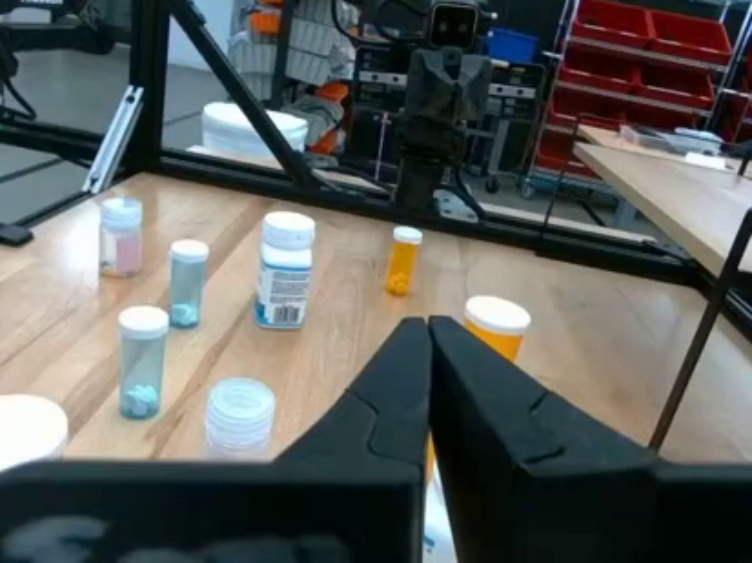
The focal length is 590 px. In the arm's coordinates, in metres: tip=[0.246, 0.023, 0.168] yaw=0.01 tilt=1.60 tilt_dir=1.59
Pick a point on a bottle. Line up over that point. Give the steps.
Bottle: at (288, 228)
Going straight down, the gripper lands: below the image
Gap right in the image ≈ -0.054 m
Gap up in the image ≈ 0.318 m
Image right, in the arm's axes = (cos(yaw), sin(yaw)) = (cos(0.01), sin(0.01)) = (1.000, 0.010)
Image up, in the arm's axes = (-sin(yaw), cos(yaw)) = (-0.010, 1.000)
Move = gap right × image right + gap up × image up = -0.054 × (1.000, 0.010) + 0.318 × (-0.010, 1.000) = (-0.057, 0.317) m
New position = tip + move = (0.246, 0.023) + (-0.057, 0.317) = (0.189, 0.340) m
Distance to move = √((-0.057)² + 0.317²) = 0.322 m
Lined up before the move (within 0.02 m)? 0.322 ≥ 0.02, so no
